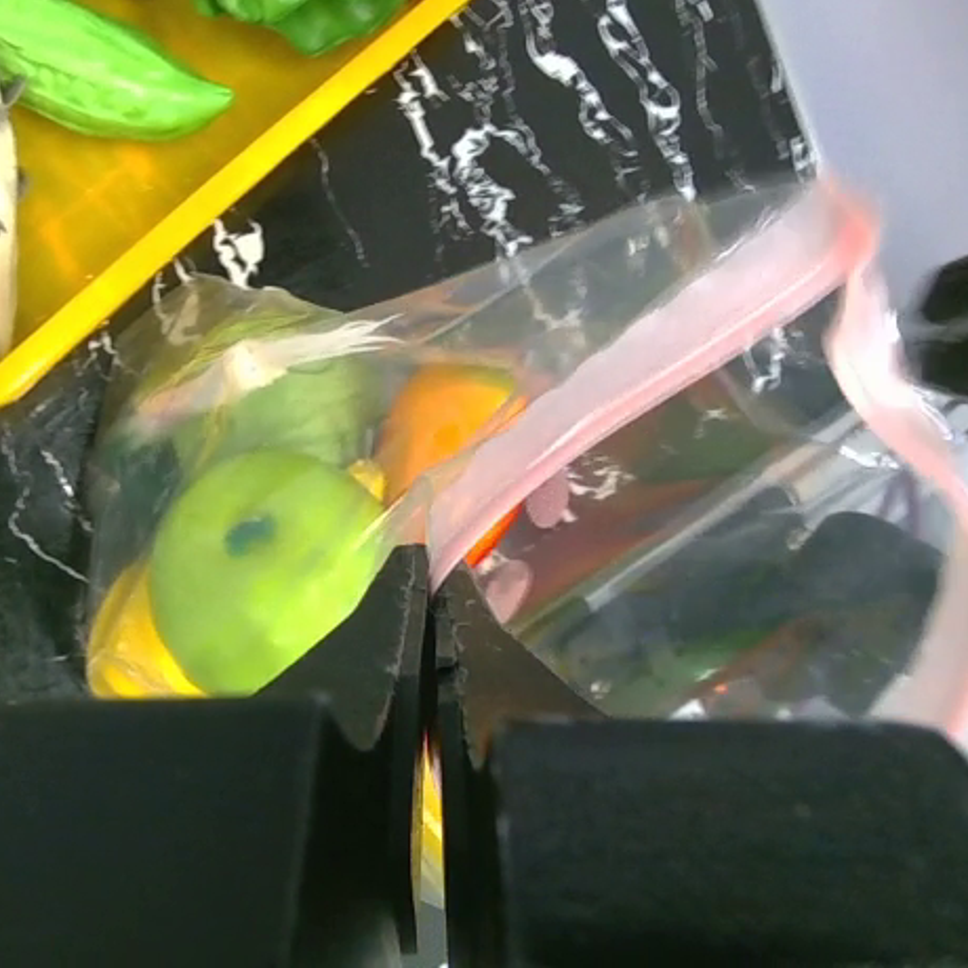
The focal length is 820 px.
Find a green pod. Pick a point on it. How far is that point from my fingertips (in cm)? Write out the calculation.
Where the fingertips would meet: at (434, 577), depth ≈ 14.9 cm
Green pod: at (97, 78), depth ≈ 31.2 cm
Forward = object depth − fingertip depth = 31.2 − 14.9 = 16.3 cm
Right of the fingertips ≈ -13.1 cm
Down from the fingertips ≈ -17.0 cm
Total distance = √(forward² + right² + down²) = √(16.3² + (-13.1)² + (-17.0)²) = 26.9 cm
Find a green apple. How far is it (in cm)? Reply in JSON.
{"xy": [266, 552], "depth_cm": 22.1}
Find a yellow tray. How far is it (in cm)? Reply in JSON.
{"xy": [112, 209], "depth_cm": 35.6}
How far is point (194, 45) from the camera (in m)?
0.373
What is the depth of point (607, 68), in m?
0.480
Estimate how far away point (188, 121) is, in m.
0.333
